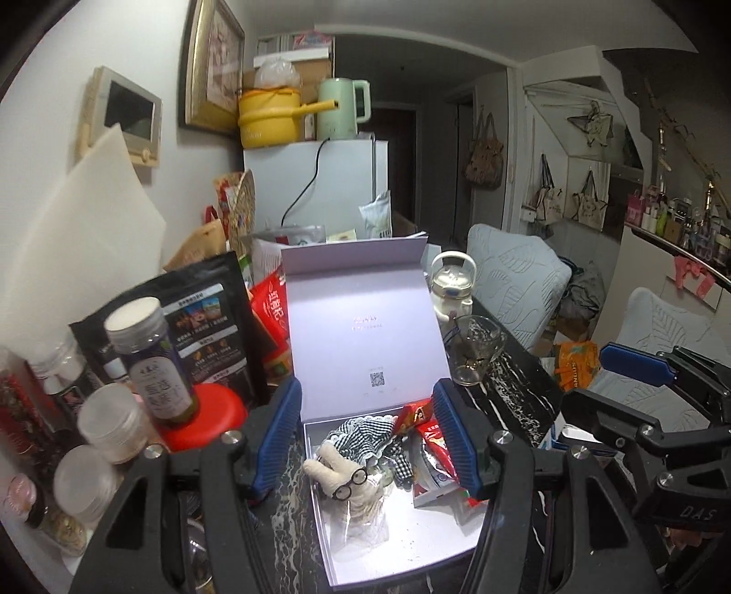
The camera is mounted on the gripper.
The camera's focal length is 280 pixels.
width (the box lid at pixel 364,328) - 220 mm
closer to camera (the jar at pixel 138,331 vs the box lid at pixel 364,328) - The jar
